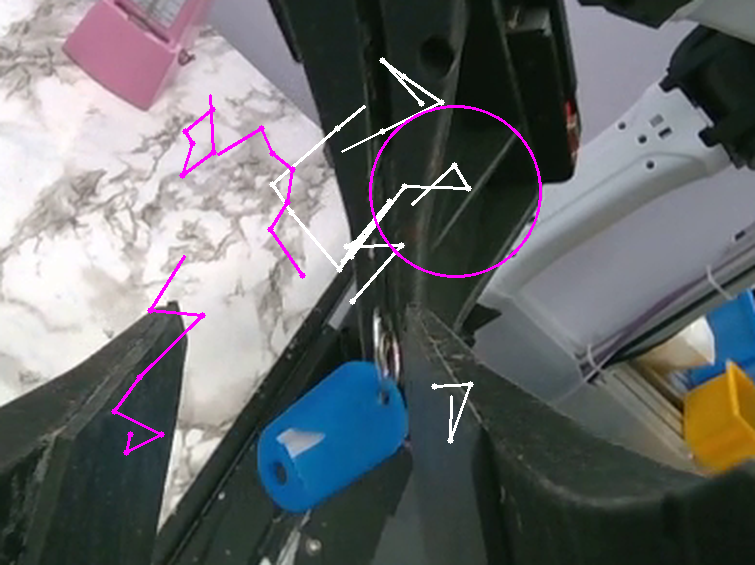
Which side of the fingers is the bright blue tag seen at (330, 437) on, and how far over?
0.3 inches to the right
